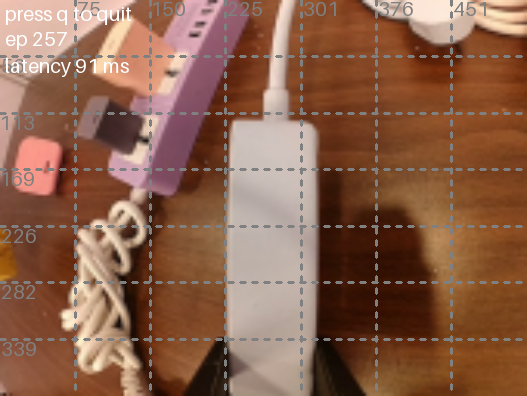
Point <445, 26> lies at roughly 0.10 m from the camera.
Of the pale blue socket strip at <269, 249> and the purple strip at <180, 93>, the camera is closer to the pale blue socket strip.
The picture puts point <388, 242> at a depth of 0.13 m.
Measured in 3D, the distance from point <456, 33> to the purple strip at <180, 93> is 0.16 m.
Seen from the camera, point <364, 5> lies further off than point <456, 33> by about 0.06 m.
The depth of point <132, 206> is 0.19 m.
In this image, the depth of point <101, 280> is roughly 0.17 m.
